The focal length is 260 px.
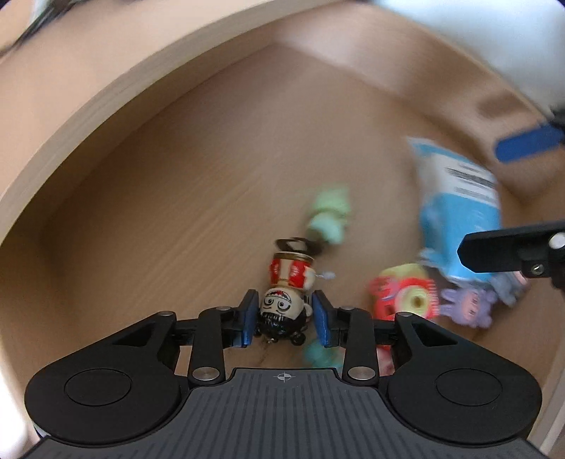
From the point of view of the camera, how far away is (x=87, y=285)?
6.16 inches

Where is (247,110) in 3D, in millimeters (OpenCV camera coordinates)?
(-38, -111, 222)

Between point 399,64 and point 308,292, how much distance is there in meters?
0.25

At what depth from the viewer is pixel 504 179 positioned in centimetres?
24.0

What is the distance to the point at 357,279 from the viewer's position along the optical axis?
0.574 ft

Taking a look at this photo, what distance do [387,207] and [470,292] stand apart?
96 mm

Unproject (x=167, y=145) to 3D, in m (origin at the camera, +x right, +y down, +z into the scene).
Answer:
(-0.105, -0.075, 0.204)

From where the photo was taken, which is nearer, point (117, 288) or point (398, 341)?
point (398, 341)

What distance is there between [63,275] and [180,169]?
0.447 feet

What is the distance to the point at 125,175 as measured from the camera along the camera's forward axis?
0.19 metres

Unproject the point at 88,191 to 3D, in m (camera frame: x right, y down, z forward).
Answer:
(-0.178, -0.036, 0.184)

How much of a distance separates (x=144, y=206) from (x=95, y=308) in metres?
0.09

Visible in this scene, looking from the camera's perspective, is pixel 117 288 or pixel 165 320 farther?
pixel 117 288

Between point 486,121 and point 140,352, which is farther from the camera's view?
point 486,121

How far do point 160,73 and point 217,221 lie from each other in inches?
4.28

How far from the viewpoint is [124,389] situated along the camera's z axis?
46 millimetres

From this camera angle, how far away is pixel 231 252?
17.5 cm

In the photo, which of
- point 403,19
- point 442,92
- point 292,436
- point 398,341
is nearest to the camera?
point 292,436

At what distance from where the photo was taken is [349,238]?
0.605 feet

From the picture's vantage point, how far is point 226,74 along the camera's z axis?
241mm

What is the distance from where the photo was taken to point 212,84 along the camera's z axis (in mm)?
234

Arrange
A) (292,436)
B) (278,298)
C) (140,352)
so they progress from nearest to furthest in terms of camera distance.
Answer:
(292,436) < (140,352) < (278,298)

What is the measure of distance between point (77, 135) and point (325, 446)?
5.31 inches
